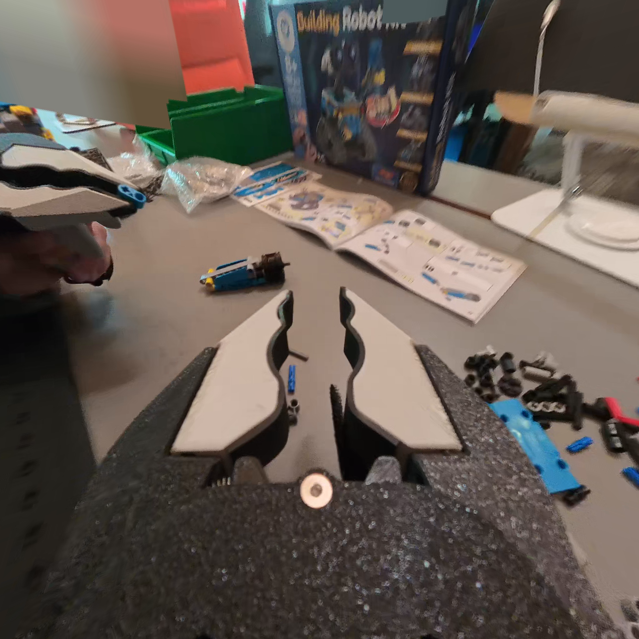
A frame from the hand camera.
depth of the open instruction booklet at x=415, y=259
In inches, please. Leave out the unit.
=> 12.4
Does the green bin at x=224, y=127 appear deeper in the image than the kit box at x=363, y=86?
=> yes
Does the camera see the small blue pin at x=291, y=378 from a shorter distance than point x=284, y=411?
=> no
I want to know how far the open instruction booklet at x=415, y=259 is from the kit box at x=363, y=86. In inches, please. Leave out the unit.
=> 11.3
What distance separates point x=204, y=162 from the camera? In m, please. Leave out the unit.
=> 0.453
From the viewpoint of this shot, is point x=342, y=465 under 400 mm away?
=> yes
